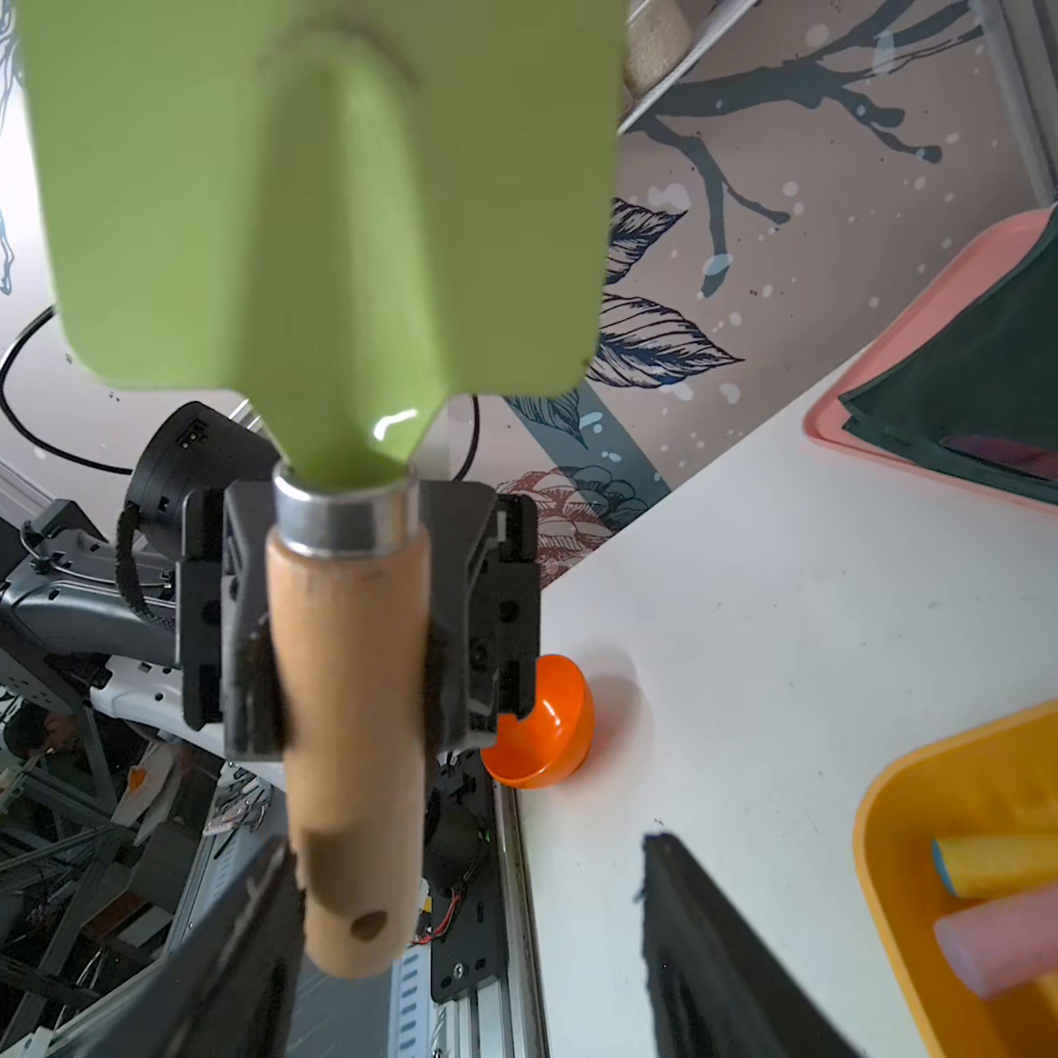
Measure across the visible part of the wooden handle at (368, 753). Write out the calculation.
True span ≈ 2.2 cm
Opposite edges: (284, 755), (424, 752)
Span in the image = √((424 - 284)² + (755 - 752)²) = 140 px
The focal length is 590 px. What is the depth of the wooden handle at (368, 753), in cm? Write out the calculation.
Distance from the camera = focal length · true span / span in the image = 590 · 2.2 / 140 = 9.3 cm
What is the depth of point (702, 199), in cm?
57.0
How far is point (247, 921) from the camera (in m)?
0.074
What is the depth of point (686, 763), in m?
0.435
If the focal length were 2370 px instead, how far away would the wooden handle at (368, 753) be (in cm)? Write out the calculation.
Distance from the camera = focal length · true span / span in the image = 2370 · 2.2 / 140 = 37.2 cm
